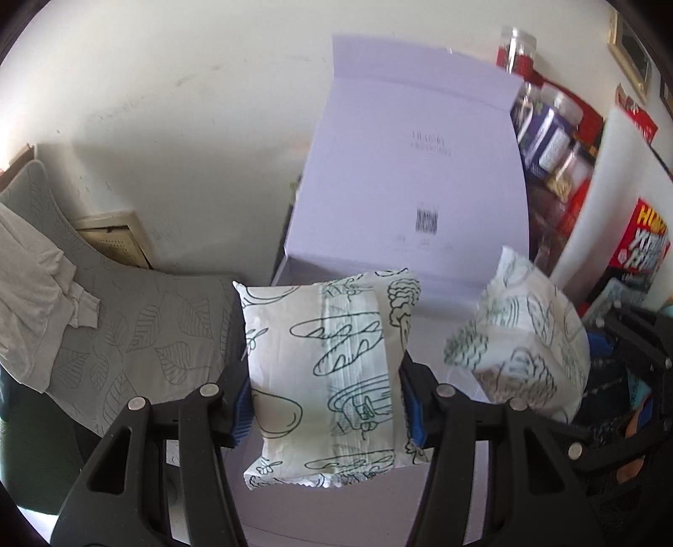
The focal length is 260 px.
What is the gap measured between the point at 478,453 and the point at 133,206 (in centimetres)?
76.8

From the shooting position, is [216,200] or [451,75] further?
[216,200]

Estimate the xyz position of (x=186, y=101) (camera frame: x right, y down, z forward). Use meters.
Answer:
(-0.246, -0.292, 0.328)

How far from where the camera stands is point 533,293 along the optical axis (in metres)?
0.088

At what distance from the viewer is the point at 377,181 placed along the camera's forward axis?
21.1 centimetres

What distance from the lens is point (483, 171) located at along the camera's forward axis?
0.672ft

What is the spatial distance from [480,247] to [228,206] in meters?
0.473

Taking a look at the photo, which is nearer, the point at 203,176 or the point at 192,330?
the point at 203,176

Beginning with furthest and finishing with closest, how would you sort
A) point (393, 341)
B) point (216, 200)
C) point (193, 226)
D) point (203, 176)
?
point (193, 226) > point (216, 200) > point (203, 176) > point (393, 341)

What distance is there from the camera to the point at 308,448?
2.77 inches

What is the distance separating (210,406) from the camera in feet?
0.216

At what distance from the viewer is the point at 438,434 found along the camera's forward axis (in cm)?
6.0

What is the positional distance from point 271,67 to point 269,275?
49.1 centimetres

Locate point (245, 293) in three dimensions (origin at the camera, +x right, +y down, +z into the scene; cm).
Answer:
(-3.2, 0.9, 9.7)

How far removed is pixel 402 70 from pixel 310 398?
0.314 metres

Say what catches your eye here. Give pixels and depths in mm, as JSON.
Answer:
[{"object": "open white box", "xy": [412, 177], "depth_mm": 209}]

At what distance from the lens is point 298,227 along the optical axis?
21.1cm

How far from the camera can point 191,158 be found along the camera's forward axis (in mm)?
415
